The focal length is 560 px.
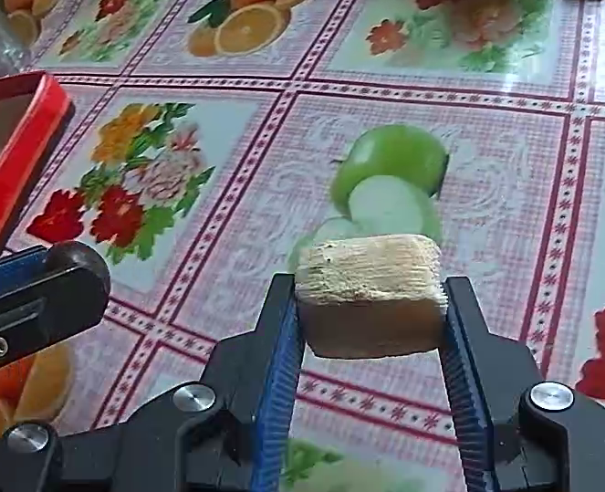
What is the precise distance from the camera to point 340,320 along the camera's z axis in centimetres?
11.2

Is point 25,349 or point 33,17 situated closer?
point 25,349

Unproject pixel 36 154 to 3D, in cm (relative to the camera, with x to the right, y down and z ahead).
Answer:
(-14.3, -4.3, 27.4)

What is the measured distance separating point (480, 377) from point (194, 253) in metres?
0.14

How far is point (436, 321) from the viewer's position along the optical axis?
0.11 metres

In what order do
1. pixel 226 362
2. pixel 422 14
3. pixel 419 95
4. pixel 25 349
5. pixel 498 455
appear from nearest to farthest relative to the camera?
pixel 498 455 < pixel 226 362 < pixel 25 349 < pixel 419 95 < pixel 422 14

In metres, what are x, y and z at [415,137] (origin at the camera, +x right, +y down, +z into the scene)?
(0.043, -0.041, 0.206)

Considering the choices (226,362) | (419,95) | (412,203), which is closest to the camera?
(226,362)

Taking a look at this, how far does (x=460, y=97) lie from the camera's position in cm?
20.9

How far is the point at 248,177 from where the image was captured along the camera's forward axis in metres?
0.23

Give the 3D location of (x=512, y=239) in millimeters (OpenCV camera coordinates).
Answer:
(66, -1, 169)

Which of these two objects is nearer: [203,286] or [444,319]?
[444,319]

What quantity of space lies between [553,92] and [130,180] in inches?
7.36

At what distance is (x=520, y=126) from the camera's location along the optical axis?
0.19 m

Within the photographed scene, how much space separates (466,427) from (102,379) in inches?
5.83

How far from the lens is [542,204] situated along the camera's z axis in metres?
0.17

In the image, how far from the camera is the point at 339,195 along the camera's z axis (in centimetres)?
20.4

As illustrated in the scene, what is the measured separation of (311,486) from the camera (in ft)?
0.49

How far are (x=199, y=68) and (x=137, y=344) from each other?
15.4 centimetres

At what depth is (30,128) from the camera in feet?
0.87

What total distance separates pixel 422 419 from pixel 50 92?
24.9 cm

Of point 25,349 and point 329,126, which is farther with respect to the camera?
point 329,126

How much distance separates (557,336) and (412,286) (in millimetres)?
67
